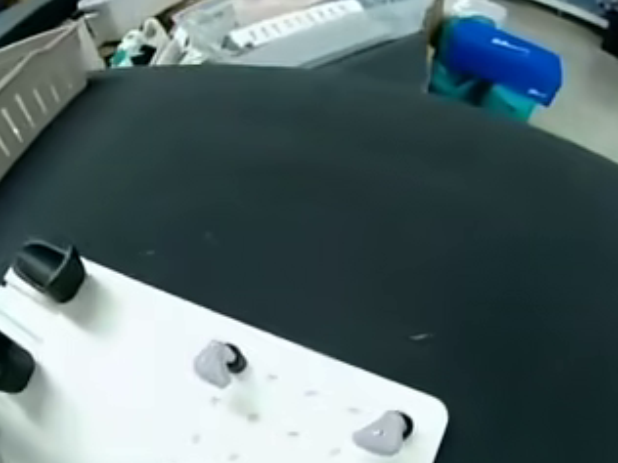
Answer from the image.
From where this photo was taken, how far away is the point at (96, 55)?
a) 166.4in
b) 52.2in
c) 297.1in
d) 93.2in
b)
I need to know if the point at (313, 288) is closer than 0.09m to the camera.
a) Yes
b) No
b)
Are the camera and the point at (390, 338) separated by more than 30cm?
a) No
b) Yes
a)
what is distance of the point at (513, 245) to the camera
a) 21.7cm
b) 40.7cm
a)
